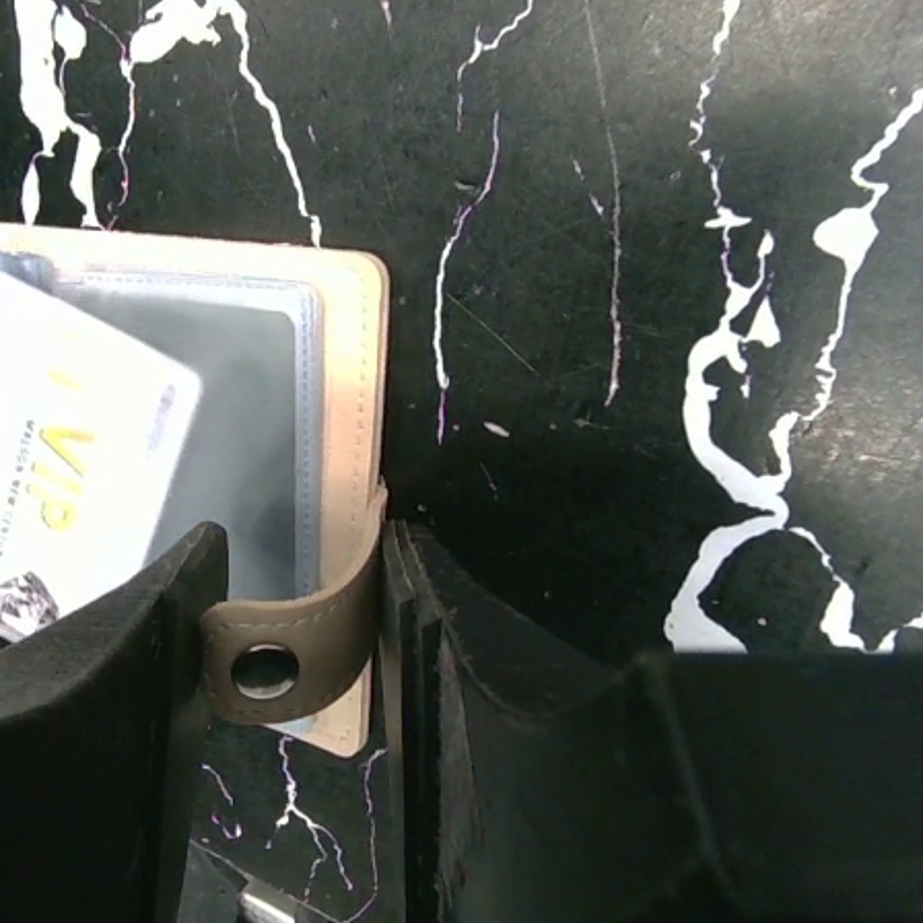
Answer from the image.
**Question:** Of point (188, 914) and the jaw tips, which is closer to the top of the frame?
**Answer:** the jaw tips

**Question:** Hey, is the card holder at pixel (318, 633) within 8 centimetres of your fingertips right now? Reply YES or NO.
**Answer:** YES

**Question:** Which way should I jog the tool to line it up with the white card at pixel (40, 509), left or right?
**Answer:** left

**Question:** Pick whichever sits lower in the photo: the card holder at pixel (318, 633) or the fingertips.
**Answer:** the card holder at pixel (318, 633)

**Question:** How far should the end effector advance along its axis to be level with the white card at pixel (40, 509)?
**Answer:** 0.02 metres

